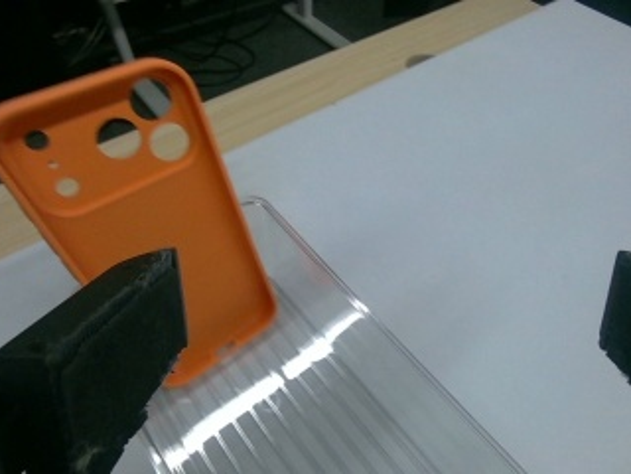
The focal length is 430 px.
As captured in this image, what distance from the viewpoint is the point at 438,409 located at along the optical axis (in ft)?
0.760

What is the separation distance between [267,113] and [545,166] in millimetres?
260

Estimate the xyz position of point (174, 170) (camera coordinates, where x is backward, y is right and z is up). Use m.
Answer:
(-0.197, -0.062, 0.029)

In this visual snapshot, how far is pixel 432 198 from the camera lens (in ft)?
1.065

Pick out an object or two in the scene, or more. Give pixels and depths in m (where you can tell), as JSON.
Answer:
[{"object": "clear ribbed tray", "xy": [332, 394]}, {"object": "orange phone case", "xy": [135, 212], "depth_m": 0.195}]

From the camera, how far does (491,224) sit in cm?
30.9

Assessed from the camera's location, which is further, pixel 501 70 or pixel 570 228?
pixel 501 70

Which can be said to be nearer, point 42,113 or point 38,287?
point 42,113

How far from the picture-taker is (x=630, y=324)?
0.074m

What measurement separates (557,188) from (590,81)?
17.6cm

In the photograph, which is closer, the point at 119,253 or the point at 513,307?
the point at 119,253

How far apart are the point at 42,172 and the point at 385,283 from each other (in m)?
0.193

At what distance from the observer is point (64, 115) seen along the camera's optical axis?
0.166 meters

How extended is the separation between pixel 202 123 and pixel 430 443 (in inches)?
7.70

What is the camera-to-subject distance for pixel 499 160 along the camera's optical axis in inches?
13.81

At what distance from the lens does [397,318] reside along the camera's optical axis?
265 mm

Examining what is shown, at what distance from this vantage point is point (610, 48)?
1.497 feet

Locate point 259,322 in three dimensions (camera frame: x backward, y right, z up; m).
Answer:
(-0.261, -0.033, -0.051)
